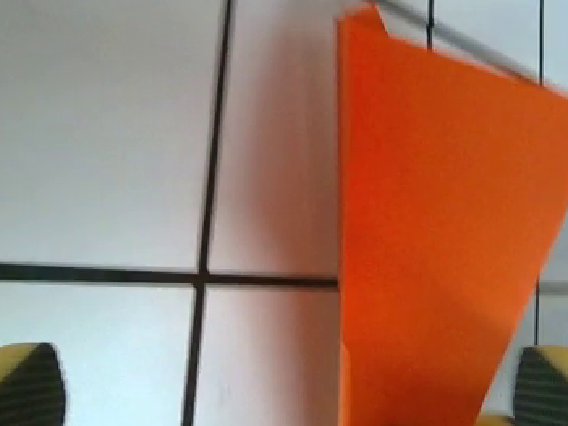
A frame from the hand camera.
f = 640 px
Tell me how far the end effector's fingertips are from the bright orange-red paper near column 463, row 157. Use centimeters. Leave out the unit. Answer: 9.8
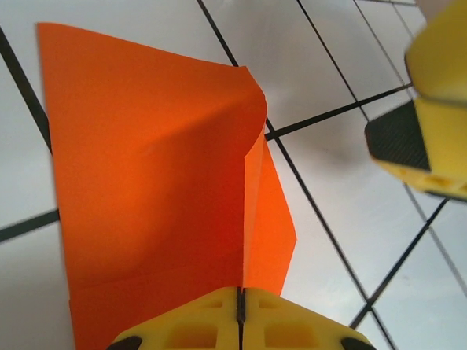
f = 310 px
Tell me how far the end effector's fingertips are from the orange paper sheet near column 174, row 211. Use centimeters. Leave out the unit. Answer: 4.2
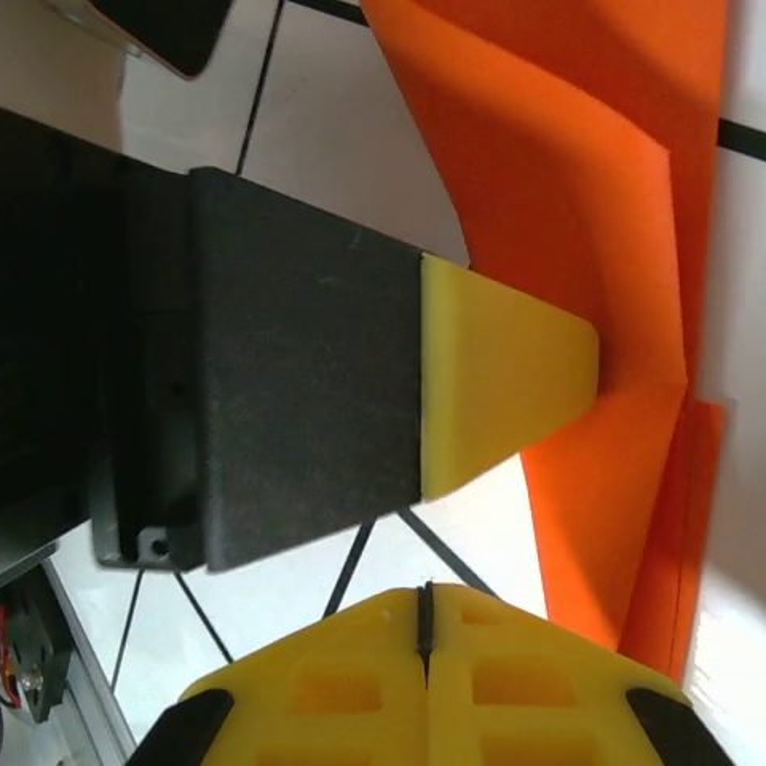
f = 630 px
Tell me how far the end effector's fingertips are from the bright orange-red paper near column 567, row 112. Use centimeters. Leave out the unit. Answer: 9.3
